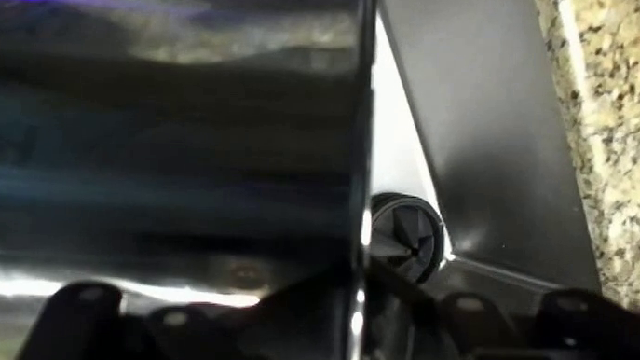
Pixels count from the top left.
<question>quick check: the spot at <299, 110> or the spot at <541, 215> closer to cam?</question>
<answer>the spot at <299, 110></answer>
<question>What's the distance from my viewpoint to the spot at <443, 352>? No need to be exact.</question>
<answer>12 centimeters</answer>
<question>Tell me how far into the scene the spot at <485, 17> sits, measured from the camera. No need to be exact.</question>
<answer>45 centimeters</answer>
<question>Calculate the distance from the spot at <605, 275> to the spot at <299, 110>. No need to be exact.</question>
<answer>39 centimeters</answer>
<question>Taking depth into account, what's the distance between the spot at <443, 352> and the spot at <485, 17>? No need to be exact.</question>
<answer>36 centimeters</answer>
<question>The spot at <441, 224> is how far from the camera? No need to be exact.</question>
<answer>56 centimeters</answer>
<question>Where along the depth axis is the spot at <431, 123>, counting from the camera? No need to be exact.</question>
<answer>54 centimeters</answer>
<question>I'd like to know the distance between the spot at <431, 123> and the spot at <441, 224>. No need to be exact.</question>
<answer>8 centimeters</answer>
